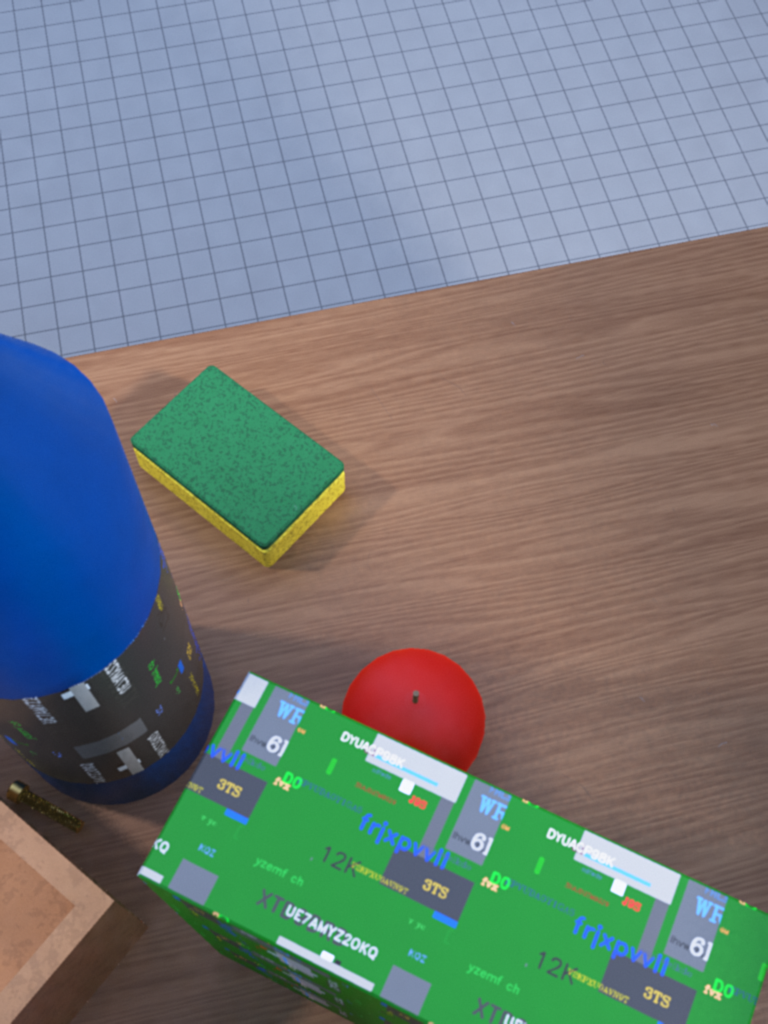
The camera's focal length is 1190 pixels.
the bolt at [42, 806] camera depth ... 0.516 m.
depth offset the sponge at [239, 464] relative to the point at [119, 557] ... 0.216 m.
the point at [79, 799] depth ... 0.521 m.
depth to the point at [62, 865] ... 0.438 m.
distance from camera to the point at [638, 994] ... 0.307 m.
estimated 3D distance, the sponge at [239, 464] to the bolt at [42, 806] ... 0.178 m.
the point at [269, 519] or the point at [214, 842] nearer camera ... The point at [214, 842].
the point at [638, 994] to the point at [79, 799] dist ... 0.292 m.
